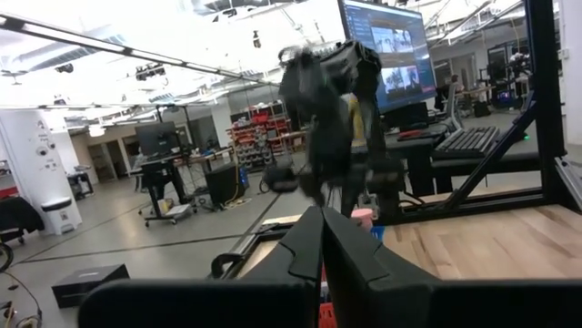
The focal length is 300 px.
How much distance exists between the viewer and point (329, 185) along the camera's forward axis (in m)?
0.393

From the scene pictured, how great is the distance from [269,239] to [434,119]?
864 mm

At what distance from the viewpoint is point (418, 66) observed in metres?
1.234

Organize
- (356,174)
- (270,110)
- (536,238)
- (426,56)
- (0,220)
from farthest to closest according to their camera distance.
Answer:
1. (270,110)
2. (0,220)
3. (426,56)
4. (536,238)
5. (356,174)

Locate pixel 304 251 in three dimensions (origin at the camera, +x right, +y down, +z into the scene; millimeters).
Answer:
(3, 20, 70)

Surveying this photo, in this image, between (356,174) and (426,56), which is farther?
(426,56)

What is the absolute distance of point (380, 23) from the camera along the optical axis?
1058mm

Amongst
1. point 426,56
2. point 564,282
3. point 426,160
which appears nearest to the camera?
point 564,282

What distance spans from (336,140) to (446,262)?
32.1 cm

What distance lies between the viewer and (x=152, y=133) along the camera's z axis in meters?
3.418

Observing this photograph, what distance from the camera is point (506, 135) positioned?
63.8 cm

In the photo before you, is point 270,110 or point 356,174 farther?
point 270,110

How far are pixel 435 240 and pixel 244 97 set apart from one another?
445.5 cm

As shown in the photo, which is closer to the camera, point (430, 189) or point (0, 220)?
point (430, 189)

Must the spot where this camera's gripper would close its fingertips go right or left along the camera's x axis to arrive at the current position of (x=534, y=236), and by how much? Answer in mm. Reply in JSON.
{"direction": "right", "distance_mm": 428}

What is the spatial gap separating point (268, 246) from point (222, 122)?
4288 millimetres

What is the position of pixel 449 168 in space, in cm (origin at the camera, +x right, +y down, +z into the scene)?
(48.0, 0.5, 90.1)

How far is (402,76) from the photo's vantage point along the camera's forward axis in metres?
1.127

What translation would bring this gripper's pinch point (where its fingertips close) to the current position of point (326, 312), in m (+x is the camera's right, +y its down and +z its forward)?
(0.038, 0.190, 0.312)

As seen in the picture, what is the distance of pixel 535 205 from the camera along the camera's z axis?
0.636 metres

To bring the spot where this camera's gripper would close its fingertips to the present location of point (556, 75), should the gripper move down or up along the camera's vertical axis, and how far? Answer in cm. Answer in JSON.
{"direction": "up", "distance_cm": 19.8}

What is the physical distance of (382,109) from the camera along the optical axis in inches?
40.05

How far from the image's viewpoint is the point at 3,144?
3.453 metres

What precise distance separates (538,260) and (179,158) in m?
3.610

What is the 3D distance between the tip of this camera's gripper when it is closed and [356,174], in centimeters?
27.8

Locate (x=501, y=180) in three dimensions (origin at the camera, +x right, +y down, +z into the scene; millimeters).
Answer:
(563, 39, 789)
